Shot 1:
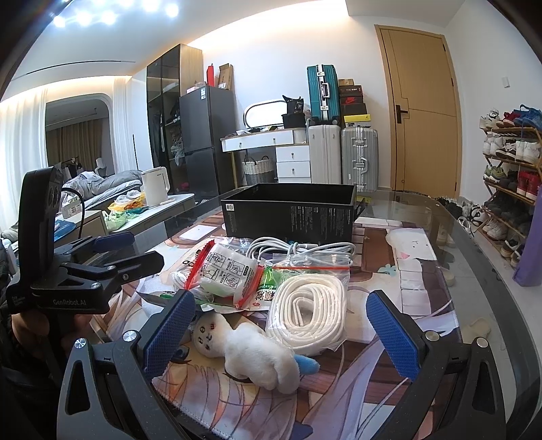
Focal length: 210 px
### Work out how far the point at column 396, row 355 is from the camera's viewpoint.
66 mm

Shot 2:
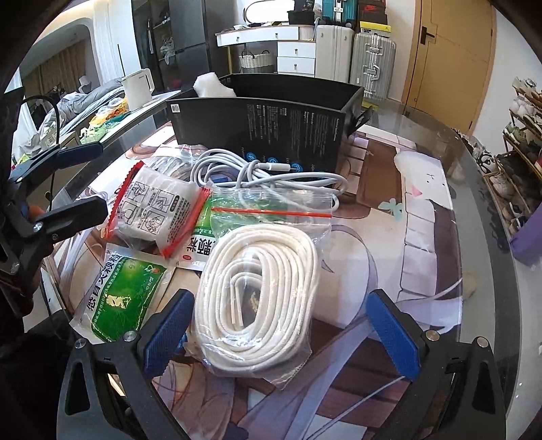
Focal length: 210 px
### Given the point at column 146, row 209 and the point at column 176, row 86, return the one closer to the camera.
the point at column 146, row 209

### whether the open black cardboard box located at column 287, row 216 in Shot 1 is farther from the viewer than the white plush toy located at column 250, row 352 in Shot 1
yep

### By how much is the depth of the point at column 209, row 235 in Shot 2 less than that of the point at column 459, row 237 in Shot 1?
148 mm

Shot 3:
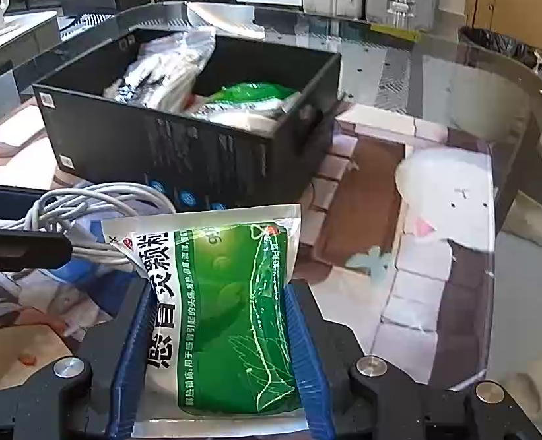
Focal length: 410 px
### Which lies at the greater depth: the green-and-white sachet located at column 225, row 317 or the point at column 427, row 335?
the point at column 427, row 335

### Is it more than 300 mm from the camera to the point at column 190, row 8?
yep

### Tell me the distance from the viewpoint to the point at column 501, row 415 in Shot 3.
66 mm

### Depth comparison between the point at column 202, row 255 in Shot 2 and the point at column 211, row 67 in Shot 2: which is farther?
the point at column 211, row 67 in Shot 2

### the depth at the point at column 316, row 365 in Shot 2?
94 mm

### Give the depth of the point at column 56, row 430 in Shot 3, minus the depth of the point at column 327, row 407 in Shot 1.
-38 mm

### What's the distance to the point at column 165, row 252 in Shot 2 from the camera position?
124 mm

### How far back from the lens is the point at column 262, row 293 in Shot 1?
195 mm

